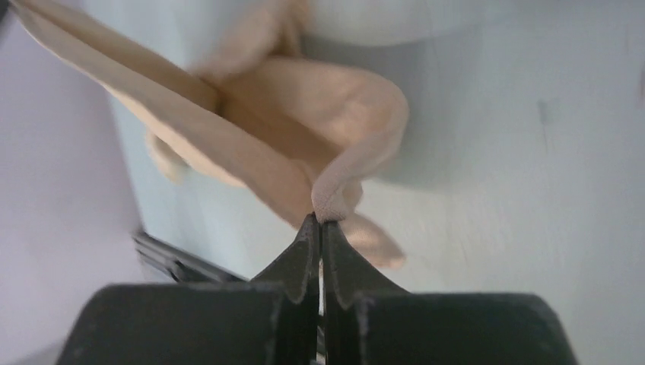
(1) distance from camera to the surface at (169, 270), in millimeters?
Solution: 678 millimeters
(2) is the surface at (429, 124) nearer to camera compared to the surface at (395, 261)
Write 1 for yes and 0 for no.
Solution: 1
(3) Say whether the surface at (265, 115) is located less than 200 millimeters from the camera that shot this. Write 1 for yes and 0 for no.
Solution: 0
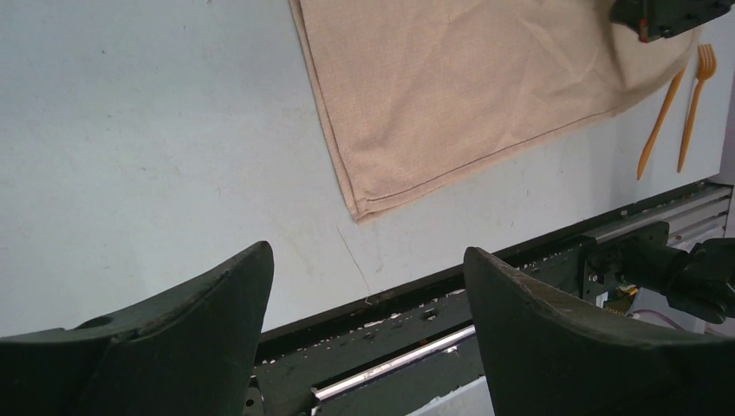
(4) distance from camera to the surface at (329, 49), in millimeters?
Solution: 282 millimeters
(5) is the surface at (590, 324) nearer to camera compared to the surface at (170, 42)
Write 1 for yes and 0 for no.
Solution: 1
(6) Say whether the surface at (212, 194) is located less than 100 millimeters from the camera that shot this. Write 1 for yes and 0 for no.
Solution: 0
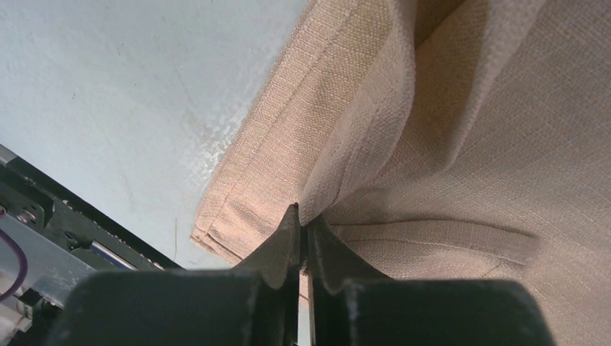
(7) distance from camera to the surface at (336, 147), in millimeters?
Solution: 111 millimeters
(8) is the surface at (420, 35) nearer to camera compared to the surface at (34, 241)
Write 1 for yes and 0 for no.
Solution: 1
(9) Say whether the surface at (91, 178) is located less than 550 millimeters from the camera that shot this. Write 1 for yes and 0 for no.
Solution: 1
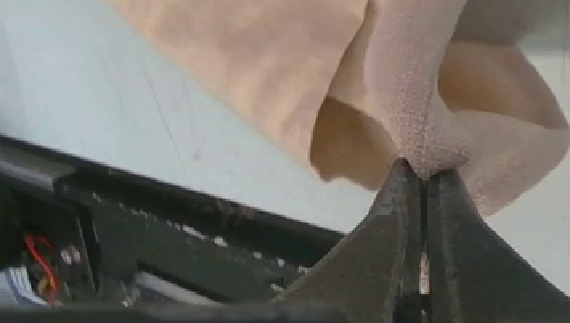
(10) distance from camera to the surface at (114, 122), in millimeters?
Solution: 466 millimeters
(11) is the surface at (411, 57) nearer to camera compared to the surface at (31, 108)
Write 1 for yes and 0 for no.
Solution: 1
(12) Say whether the surface at (44, 74) is located less than 1000 millimeters from the camera that shot this. Write 1 for yes and 0 for no.
Solution: 1
